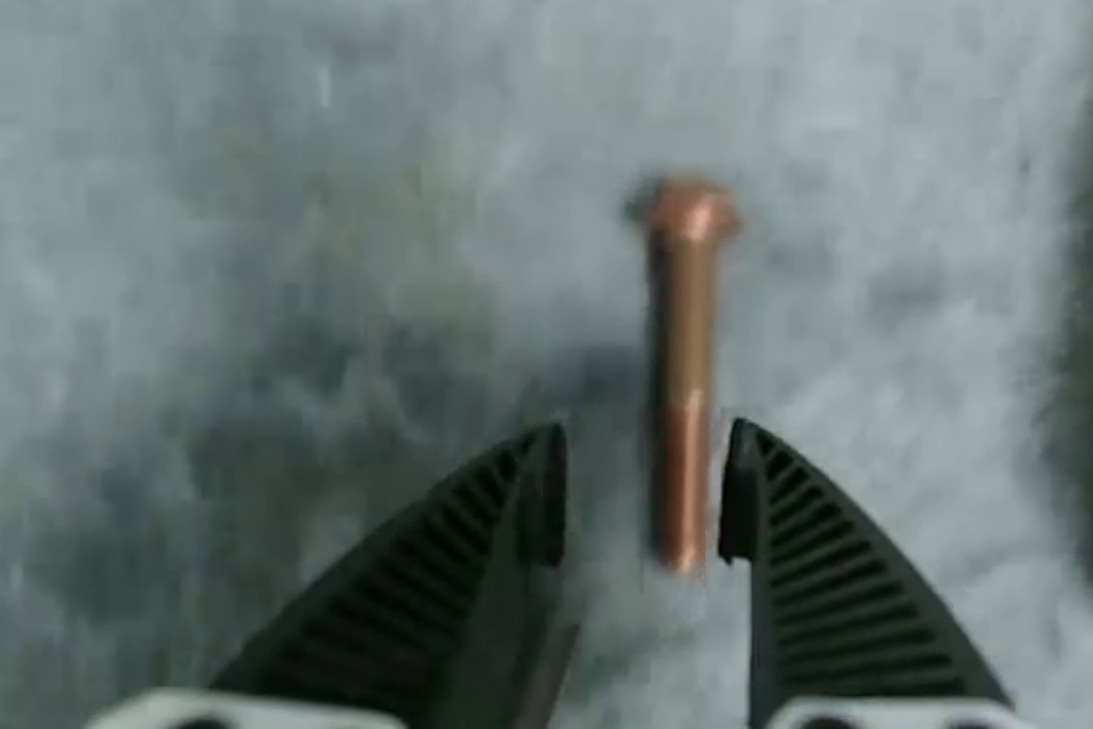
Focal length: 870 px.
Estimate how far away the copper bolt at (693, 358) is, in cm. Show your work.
True span ≈ 7.2 cm
Opposite edges: (683, 178), (705, 561)
Apparent span = √((705 - 683)² + (561 - 178)²) = 384 px
Depth = focal length × true span / apparent span = 870 × 7.2 / 384 = 16.3 cm
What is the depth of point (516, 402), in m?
0.158
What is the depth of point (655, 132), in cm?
18.9
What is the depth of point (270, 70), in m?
0.180
